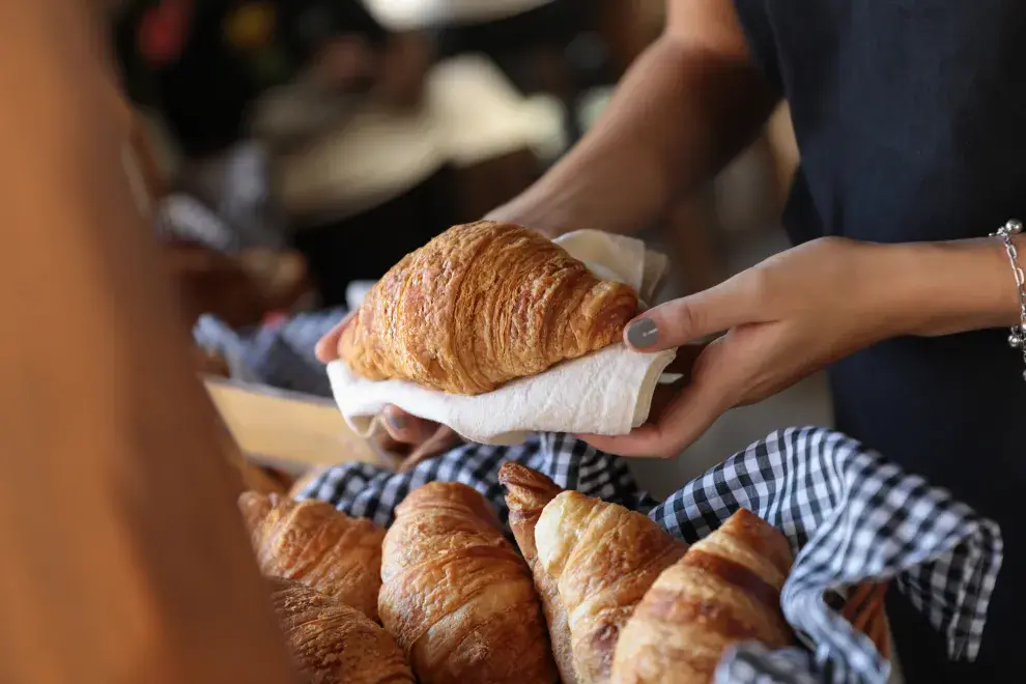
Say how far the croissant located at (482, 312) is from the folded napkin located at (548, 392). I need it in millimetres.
roughly 52mm

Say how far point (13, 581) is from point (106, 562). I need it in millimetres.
roughly 29mm

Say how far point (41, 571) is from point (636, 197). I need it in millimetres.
roughly 477mm

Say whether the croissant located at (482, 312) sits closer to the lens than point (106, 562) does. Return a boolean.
false

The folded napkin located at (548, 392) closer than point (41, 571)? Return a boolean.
false

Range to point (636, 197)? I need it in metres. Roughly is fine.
Close to 0.83m.

